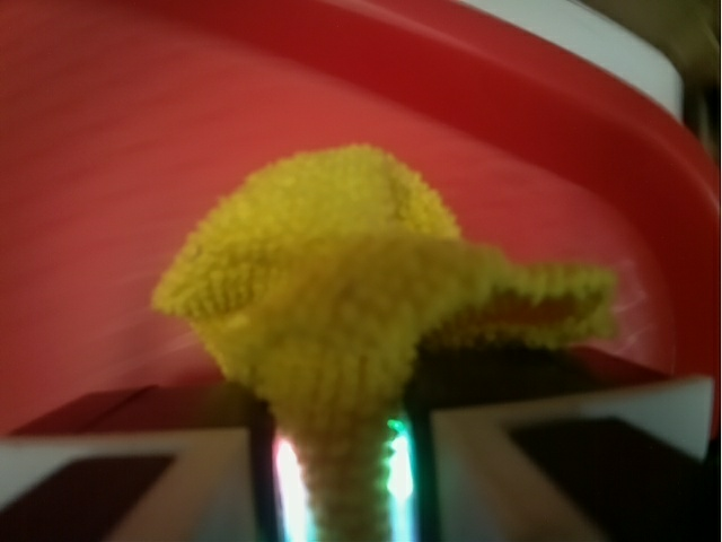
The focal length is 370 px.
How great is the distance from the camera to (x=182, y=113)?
0.360 ft

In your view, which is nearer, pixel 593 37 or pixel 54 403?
pixel 54 403

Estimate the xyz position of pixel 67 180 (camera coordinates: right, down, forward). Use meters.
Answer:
(-0.081, -0.028, 0.104)

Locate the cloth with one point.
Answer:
(326,295)

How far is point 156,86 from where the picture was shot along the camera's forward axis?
0.110 m

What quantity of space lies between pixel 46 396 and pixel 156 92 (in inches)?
3.73

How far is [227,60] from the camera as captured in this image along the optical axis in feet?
0.370

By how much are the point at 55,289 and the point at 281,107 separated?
0.085 metres

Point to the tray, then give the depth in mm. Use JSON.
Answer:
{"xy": [135, 169], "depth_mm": 107}

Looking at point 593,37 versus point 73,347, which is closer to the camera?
point 73,347

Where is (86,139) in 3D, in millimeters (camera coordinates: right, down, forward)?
(-77, -41, 106)

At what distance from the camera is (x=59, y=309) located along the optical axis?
10.0 centimetres

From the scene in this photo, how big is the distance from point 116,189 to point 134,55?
4.4 centimetres

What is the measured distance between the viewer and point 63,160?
104 mm

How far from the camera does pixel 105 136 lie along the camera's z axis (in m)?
0.107

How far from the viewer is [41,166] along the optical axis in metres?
0.103

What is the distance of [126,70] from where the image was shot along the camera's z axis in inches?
4.29
